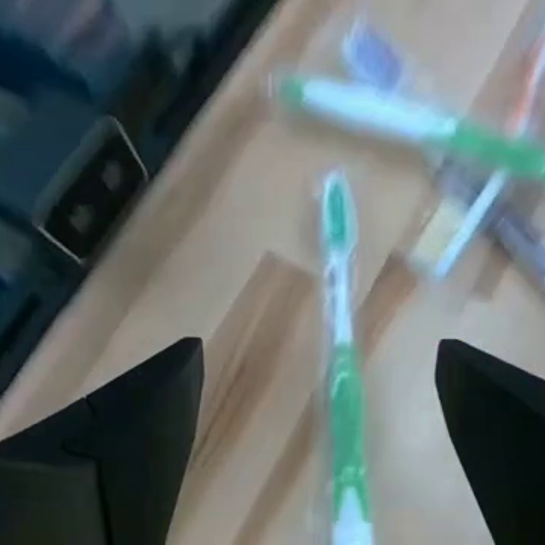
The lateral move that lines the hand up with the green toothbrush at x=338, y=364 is 13 mm to the right.
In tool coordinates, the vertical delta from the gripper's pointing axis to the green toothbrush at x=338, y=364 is 39 mm down.
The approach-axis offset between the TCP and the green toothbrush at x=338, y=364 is 64 mm.
